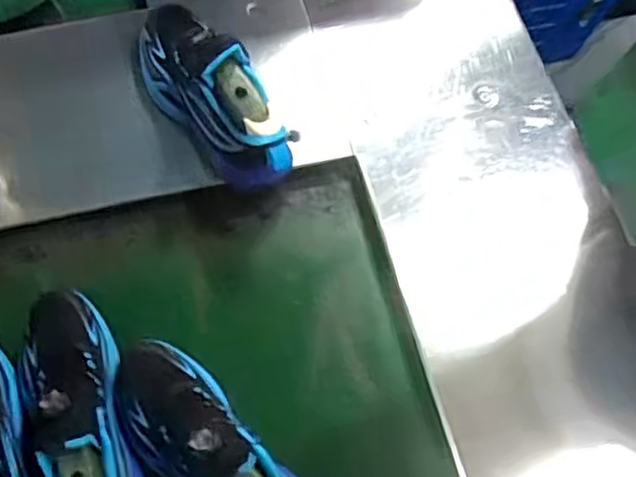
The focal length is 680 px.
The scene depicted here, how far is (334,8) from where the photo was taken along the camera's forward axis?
2.648 ft

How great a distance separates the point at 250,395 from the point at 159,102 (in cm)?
31.8

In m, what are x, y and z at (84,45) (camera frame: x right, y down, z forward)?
(-0.273, -0.224, 0.737)

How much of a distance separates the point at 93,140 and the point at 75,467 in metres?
0.334

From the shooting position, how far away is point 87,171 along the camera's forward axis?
68.1 centimetres

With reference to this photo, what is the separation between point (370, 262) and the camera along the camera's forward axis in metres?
0.732

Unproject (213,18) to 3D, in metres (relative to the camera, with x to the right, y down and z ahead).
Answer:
(-0.125, -0.257, 0.758)

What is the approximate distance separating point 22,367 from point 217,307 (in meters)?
0.195

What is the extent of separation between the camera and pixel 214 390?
601 millimetres

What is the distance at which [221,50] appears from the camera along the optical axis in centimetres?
59.9

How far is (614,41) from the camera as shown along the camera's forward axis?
1.327 metres

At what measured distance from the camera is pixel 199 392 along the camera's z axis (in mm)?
597

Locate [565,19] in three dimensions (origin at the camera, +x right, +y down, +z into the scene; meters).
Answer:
(0.404, -0.372, 1.175)

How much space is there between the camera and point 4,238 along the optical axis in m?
0.670

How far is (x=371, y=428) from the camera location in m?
0.678
